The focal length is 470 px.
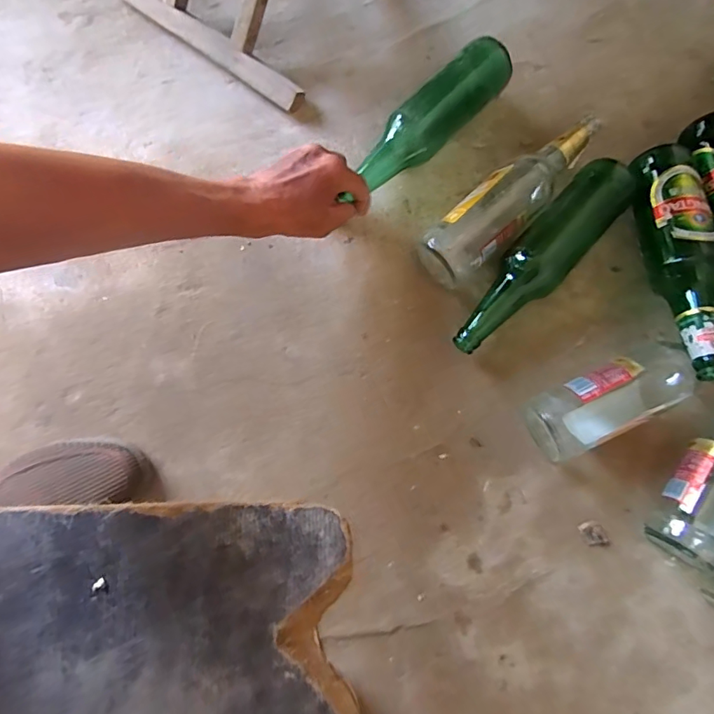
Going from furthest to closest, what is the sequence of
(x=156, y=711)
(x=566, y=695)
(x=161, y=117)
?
1. (x=161, y=117)
2. (x=566, y=695)
3. (x=156, y=711)

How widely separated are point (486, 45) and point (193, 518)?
602mm

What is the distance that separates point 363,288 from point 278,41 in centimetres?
36.4

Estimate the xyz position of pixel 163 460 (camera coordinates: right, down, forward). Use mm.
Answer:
(-212, 113, 519)

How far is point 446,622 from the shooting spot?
0.50 m

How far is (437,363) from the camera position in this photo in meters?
0.54

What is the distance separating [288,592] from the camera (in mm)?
292

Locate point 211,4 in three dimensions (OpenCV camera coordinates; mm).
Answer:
(-200, -484, 638)

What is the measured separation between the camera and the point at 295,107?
590mm

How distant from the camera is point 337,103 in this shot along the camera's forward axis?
602 mm

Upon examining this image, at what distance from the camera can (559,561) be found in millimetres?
515

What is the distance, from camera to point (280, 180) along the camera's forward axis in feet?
1.41

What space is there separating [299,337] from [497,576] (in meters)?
0.34

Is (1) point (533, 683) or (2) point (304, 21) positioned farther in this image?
(2) point (304, 21)

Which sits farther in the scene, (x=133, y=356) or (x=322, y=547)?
(x=133, y=356)

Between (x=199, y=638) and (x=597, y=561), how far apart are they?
424mm

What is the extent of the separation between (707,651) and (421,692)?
30.1 centimetres

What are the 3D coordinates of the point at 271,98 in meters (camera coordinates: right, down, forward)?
(-0.106, -0.319, 0.577)

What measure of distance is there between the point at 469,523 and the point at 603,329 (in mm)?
272

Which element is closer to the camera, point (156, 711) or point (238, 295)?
point (156, 711)

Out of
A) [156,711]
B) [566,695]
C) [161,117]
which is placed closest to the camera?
[156,711]

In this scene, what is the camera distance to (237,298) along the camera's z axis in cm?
54.7

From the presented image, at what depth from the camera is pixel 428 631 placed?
501 mm
